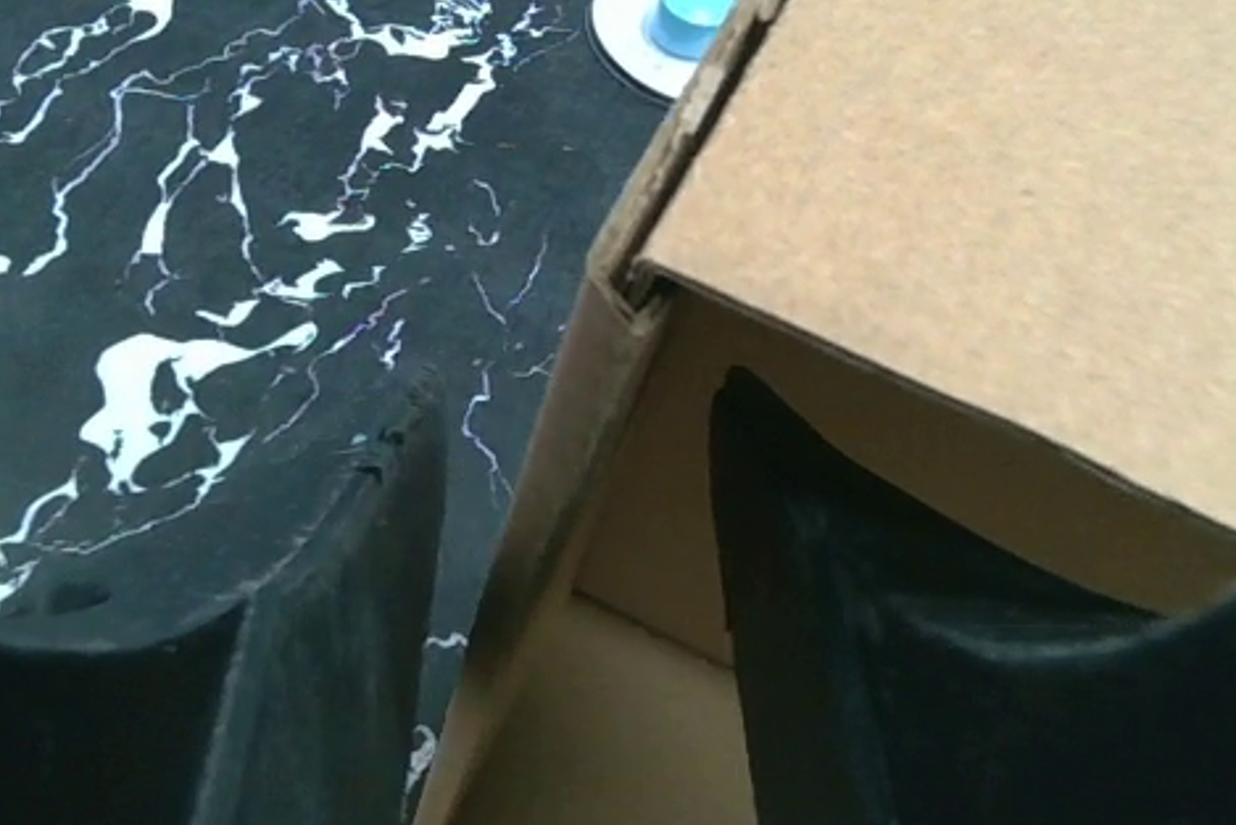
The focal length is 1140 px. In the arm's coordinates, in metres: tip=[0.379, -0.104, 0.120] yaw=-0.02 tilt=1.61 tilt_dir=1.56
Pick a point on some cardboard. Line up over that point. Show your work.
Cardboard: pixel (1221, 301)
Going straight down, the gripper lands at: (572, 394)
Error right in the image ≈ 0.044 m
Error up in the image ≈ -0.025 m (as if seen from straight overhead; perspective puts the point's pixel above the landing spot)
Image right, in the arm's axes = (cos(yaw), sin(yaw)) = (cos(-0.02), sin(-0.02)) = (1.000, -0.020)
Image up, in the arm's axes = (-sin(yaw), cos(yaw)) = (0.020, 1.000)
Move = error right × image right + error up × image up = 0.044 × (1.000, -0.020) + (-0.025) × (0.020, 1.000) = (0.043, -0.026) m
New position = tip + move = (0.379, -0.104) + (0.043, -0.026) = (0.422, -0.130) m
Length of the move = √(0.043² + (-0.026)²) = 0.050 m
Lined up to begin with (within 0.02 m)? 0.050 ≥ 0.02, so no
